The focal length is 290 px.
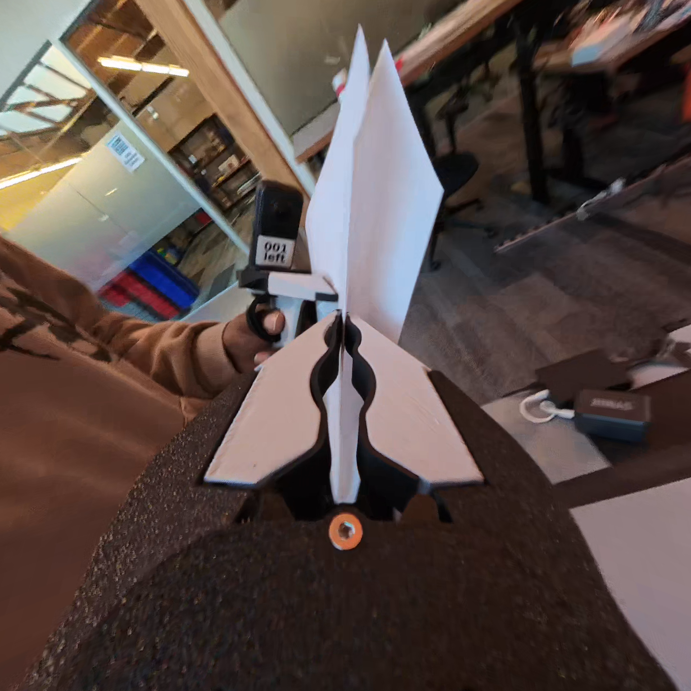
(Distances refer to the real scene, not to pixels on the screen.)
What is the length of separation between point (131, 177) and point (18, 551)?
13.061 ft

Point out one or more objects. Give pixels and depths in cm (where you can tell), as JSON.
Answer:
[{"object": "white cable", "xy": [561, 412]}, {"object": "office chair", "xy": [452, 175], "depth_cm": 167.1}]

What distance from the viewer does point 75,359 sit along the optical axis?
22.4 cm

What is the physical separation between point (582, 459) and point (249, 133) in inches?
87.68

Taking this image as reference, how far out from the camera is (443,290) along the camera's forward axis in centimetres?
176.1

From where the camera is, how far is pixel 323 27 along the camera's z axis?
2.474m

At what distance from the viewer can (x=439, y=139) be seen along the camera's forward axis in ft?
10.456

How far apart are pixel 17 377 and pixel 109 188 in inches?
158.34

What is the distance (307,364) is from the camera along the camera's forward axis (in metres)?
0.099

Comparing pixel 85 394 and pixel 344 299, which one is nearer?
pixel 344 299

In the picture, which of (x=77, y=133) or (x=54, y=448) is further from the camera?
(x=77, y=133)

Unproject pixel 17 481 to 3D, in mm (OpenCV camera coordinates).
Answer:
(-175, 73, 155)

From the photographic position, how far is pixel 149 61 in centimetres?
321.2

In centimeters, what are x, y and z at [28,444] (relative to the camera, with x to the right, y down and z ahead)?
(-18.4, 5.7, 16.8)

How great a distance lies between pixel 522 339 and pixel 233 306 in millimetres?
3056

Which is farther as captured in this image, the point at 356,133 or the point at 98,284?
the point at 98,284

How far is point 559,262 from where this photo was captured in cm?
144.7

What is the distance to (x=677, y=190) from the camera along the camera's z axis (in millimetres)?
1355
